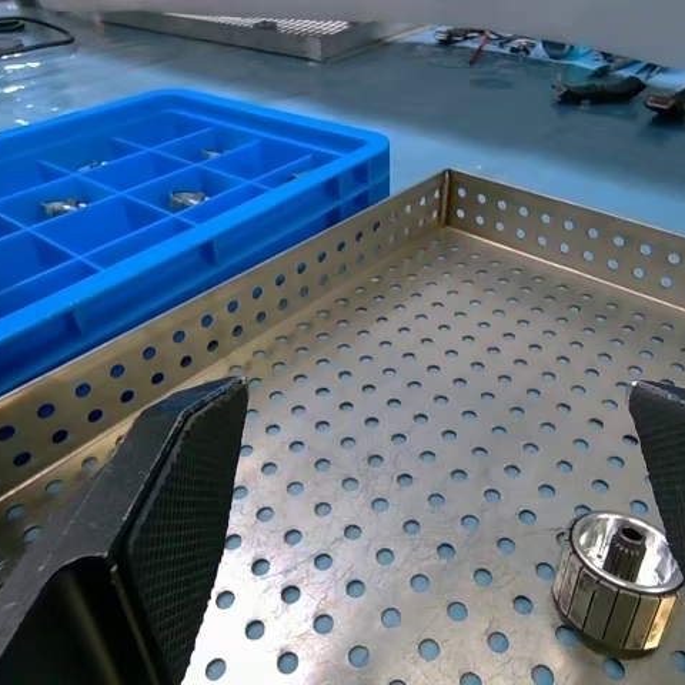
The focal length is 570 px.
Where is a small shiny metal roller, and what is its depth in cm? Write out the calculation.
Location: (617, 584)
Endpoints: (598, 645), (636, 518)
Apparent span = sqrt((636 - 598)**2 + (645 - 518)**2) = 133 px
True span ~ 4.0 cm
Distance from the camera = focal length * true span / apparent span = 570 * 4.0 / 133 = 17.1 cm
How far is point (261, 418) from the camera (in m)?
0.246
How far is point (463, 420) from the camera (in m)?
0.244
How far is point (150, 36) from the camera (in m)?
1.012
